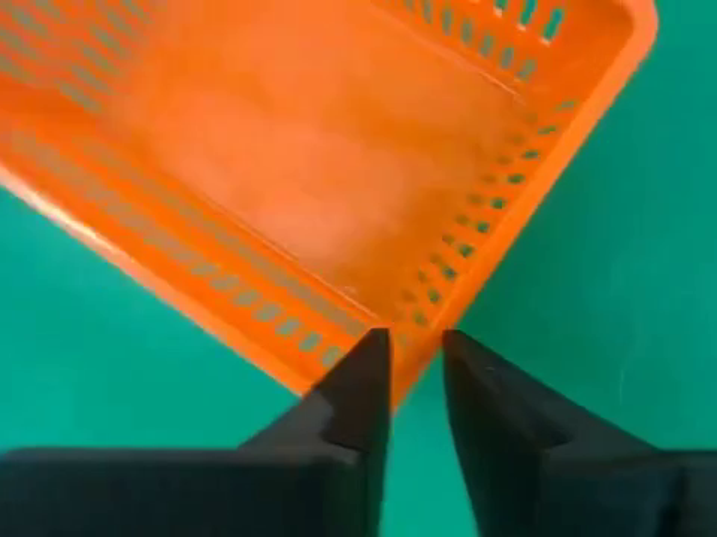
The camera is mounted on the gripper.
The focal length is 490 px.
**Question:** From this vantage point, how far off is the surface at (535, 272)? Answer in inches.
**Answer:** 6 inches.

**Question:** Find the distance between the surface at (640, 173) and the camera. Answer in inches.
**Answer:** It's 6 inches away.

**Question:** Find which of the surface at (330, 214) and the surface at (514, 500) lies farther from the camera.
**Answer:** The surface at (330, 214) is more distant.

